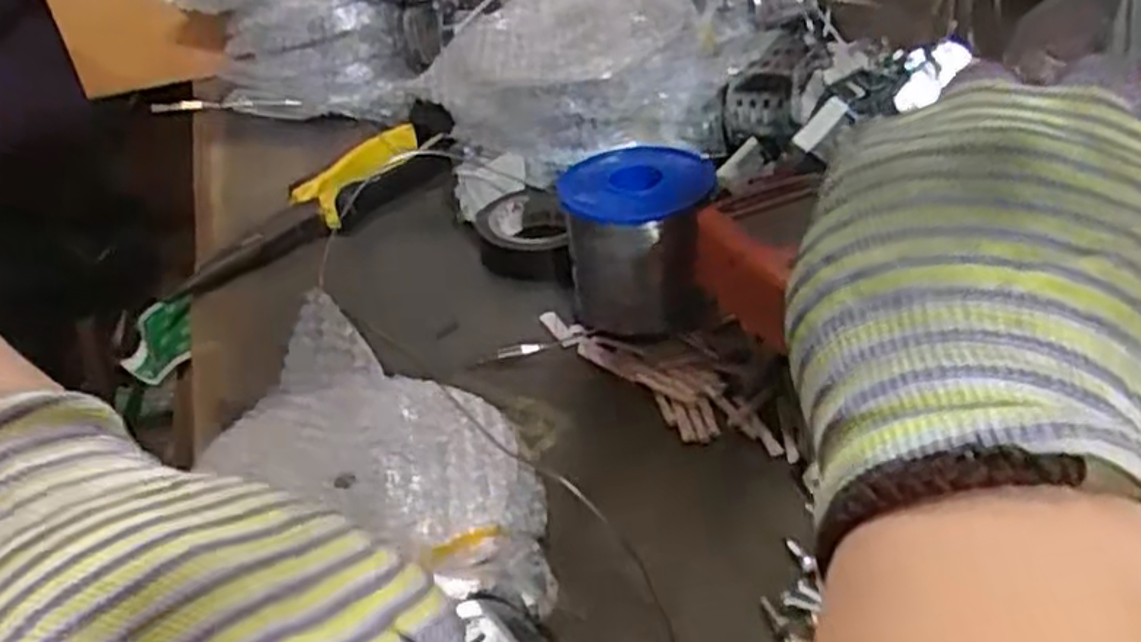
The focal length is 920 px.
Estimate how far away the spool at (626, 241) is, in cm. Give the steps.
Edges: (637, 145), (637, 337)
True size ≈ 8.5 cm
Apparent size = 337 - 145 = 192 px
Depth = focal length · true size / apparent size = 920 · 8.5 / 192 = 40.7 cm
